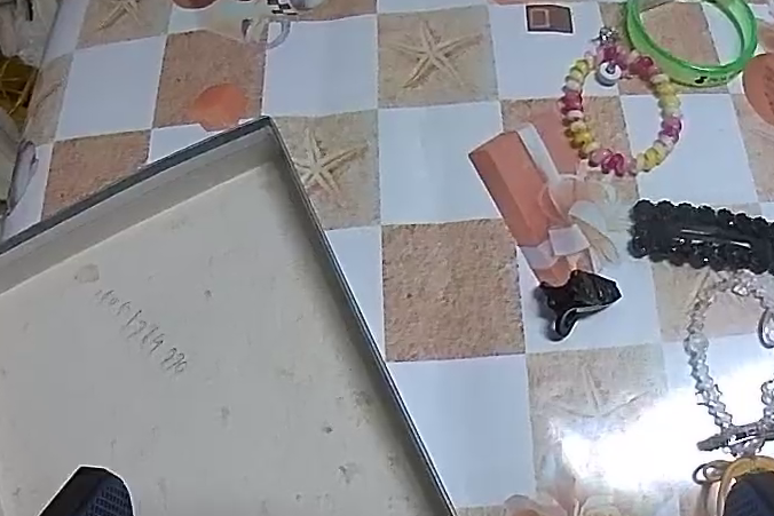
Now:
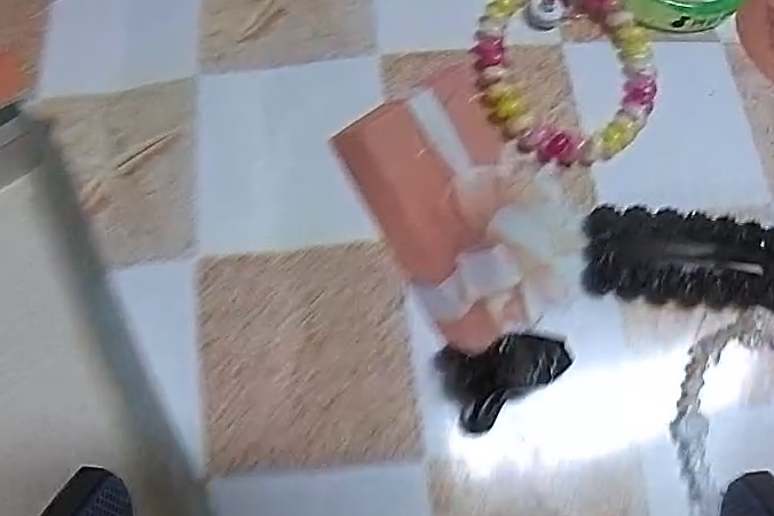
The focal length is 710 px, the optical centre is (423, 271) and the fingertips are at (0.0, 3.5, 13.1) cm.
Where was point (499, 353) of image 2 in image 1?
[573, 289]
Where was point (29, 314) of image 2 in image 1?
[265, 257]
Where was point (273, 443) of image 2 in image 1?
[427, 342]
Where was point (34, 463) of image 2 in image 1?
[267, 353]
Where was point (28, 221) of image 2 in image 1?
[262, 197]
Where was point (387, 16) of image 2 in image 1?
[503, 74]
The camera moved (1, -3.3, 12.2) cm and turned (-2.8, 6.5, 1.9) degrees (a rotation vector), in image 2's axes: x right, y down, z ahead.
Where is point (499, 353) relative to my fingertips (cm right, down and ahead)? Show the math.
Same point in image 1: (573, 289)
Lens distortion: small
With the camera's turn undone = (573, 289) rotated by (2.8, -6.5, -1.9) degrees = (490, 251)
Parallax in y = 251 − 353 = -102 px
Pixels from centre = 251 − 271 = -20 px
Depth = (focal length × move down − pixels from centre × move ahead) ÷ parallax = (710 × (-3.3) − (-20) × 12.2) ÷ (-102) = (-2343 − (-244)) ÷ (-102) = -2099 ÷ (-102) = 20.6 cm
Right of the camera = (x − centre x) × depth ÷ focal length = (499 − 423) × 20.6 ÷ 710 = 2.2 cm
Down from the camera = (y − centre y) × depth ÷ focal length = (353 − 271) × 20.6 ÷ 710 = 2.4 cm
Offset = (right, down, depth) − fingertips = (2.2, 2.4, 20.6) − (0.0, 3.5, 13.1) = (2.2, -1.1, 7.5) cm
If I closed now, would that point be between the fingertips? no
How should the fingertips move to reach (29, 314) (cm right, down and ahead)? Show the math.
Same point in image 1: (265, 257)
Lens distortion: too large to triangulate
Estimated depth ≈ 19.7 cm
Right of the camera ≈ -12.3 cm
Down from the camera ≈ 1.3 cm
Offset = (right, down, depth) − fingertips = (-12.3, 1.3, 19.7) − (0.0, 3.5, 13.1) = (-12.3, -2.2, 6.6) cm
If I closed now, would that point be between the fingertips? no
